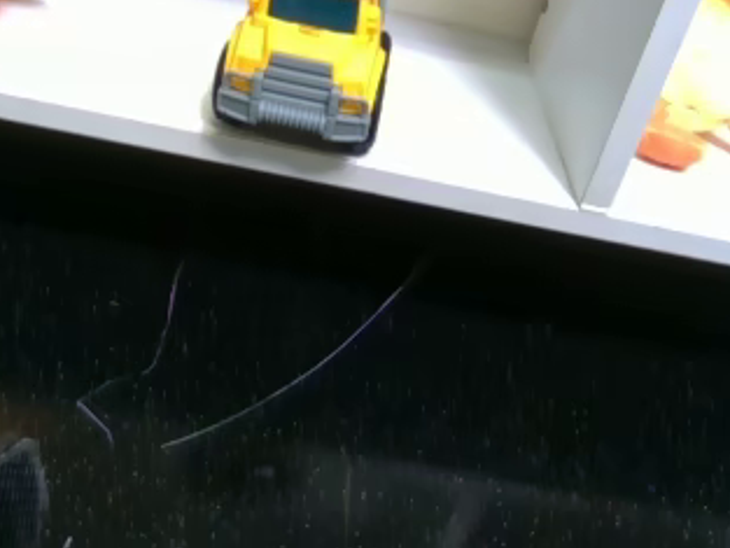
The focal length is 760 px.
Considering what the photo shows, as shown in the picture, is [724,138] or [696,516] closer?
[696,516]

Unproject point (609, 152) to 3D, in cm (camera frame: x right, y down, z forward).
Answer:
(9.2, -4.5, 28.3)

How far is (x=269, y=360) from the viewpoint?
33.4 cm

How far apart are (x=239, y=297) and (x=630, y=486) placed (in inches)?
7.66

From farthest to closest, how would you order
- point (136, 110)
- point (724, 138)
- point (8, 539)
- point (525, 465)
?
point (724, 138), point (525, 465), point (136, 110), point (8, 539)

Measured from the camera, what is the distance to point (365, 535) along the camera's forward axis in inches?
10.69

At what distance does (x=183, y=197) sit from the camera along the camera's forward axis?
16.68 inches

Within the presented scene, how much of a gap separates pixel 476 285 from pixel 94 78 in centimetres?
22.1

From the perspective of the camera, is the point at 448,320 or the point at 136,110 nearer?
the point at 136,110

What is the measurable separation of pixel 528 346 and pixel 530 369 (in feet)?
0.056

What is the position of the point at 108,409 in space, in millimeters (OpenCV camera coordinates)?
(-99, 52, 293)

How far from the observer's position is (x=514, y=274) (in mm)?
435

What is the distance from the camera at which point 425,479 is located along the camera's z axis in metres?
0.299

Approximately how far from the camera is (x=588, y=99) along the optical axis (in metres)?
0.310

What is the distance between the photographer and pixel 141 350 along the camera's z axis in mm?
323

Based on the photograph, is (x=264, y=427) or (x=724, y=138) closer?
(x=264, y=427)

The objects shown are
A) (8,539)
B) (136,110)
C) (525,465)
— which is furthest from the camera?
(525,465)

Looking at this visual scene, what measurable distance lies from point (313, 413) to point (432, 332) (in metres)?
0.086

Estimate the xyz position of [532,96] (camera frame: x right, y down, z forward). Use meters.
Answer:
(0.085, -0.089, 0.380)

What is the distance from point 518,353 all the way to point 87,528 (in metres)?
0.215

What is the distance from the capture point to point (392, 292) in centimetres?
39.3

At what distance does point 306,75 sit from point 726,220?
0.602 feet

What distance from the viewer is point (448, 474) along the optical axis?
0.992 ft
